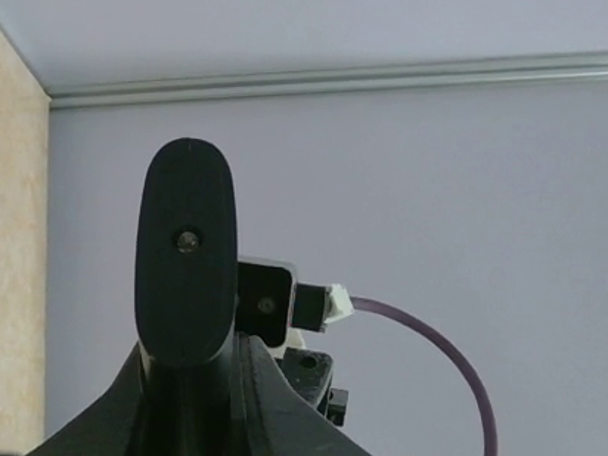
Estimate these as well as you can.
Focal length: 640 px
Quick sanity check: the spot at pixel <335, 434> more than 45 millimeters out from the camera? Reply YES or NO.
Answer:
YES.
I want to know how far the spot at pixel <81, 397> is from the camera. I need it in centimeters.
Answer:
Approx. 86.0 centimeters.
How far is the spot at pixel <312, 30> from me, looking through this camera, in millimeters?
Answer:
Approx. 881 millimeters.
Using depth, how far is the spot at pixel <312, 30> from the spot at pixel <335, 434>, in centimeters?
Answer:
Approx. 83.9 centimeters.
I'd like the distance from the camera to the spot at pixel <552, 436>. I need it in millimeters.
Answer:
Approx. 900 millimeters.
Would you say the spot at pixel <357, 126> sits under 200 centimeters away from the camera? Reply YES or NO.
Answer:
YES.
